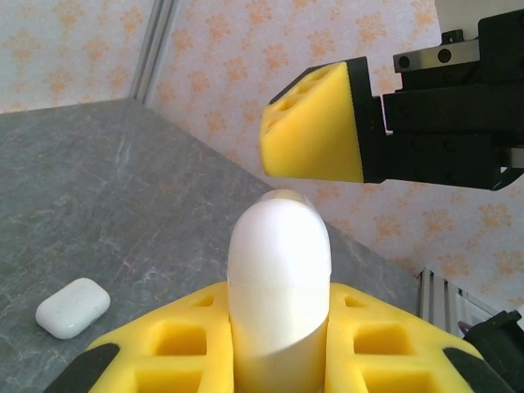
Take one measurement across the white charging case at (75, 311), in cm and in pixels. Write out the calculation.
Actual size ≈ 4.4 cm
Opposite edges: (58, 291), (87, 326)
Size in pixels = √((87 - 58)² + (326 - 291)²) = 45 px
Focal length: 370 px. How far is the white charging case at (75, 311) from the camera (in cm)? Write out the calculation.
Depth = focal length · actual size / size in pixels = 370 · 4.4 / 45 = 36.2 cm
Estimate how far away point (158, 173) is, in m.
0.62
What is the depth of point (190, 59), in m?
0.80
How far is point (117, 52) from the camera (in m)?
0.75
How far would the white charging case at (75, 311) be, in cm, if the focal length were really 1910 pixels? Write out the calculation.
Depth = focal length · actual size / size in pixels = 1910 · 4.4 / 45 = 186.8 cm
